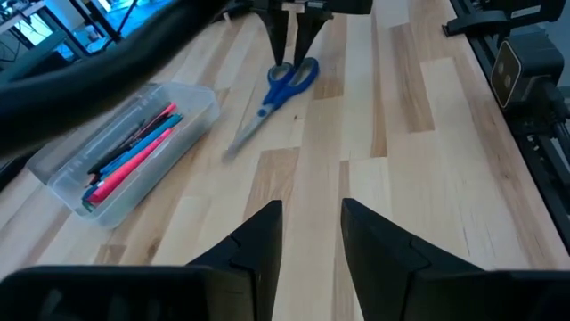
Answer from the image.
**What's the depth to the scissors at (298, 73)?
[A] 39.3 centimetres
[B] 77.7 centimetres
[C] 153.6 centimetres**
A

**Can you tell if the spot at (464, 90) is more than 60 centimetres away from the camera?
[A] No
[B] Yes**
A

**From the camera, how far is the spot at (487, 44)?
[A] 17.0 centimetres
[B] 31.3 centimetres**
B

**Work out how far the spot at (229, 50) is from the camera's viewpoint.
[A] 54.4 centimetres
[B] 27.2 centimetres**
A

